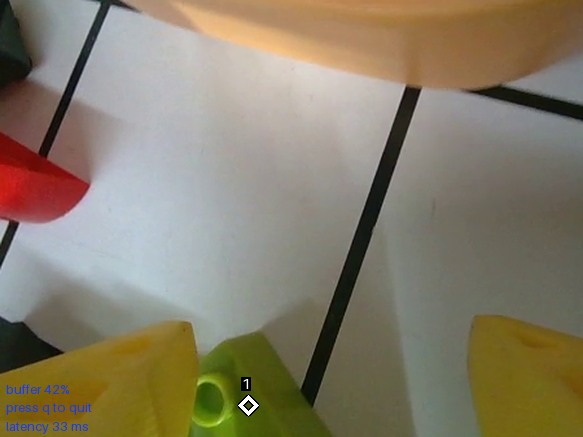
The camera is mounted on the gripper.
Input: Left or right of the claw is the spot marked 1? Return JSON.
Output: {"estimate": "left"}
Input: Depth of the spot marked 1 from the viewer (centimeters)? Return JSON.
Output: {"estimate_cm": 10.0}
